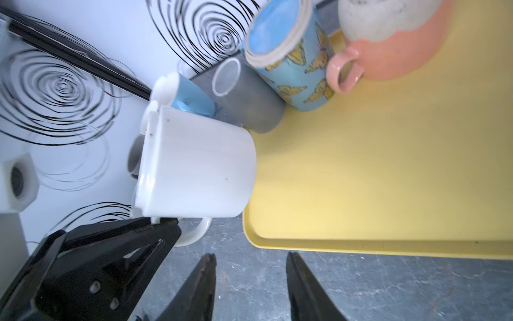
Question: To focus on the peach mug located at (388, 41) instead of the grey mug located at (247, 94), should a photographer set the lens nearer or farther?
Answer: nearer

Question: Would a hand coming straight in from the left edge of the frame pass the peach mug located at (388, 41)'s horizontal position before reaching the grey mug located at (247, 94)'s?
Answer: no

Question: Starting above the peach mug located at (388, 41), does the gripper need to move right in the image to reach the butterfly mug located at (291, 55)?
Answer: no

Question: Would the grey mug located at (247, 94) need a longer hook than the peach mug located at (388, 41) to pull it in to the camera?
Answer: yes

